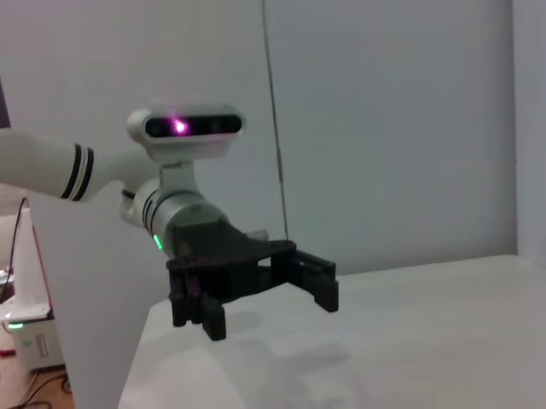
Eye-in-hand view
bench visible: Yes.
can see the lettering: No.
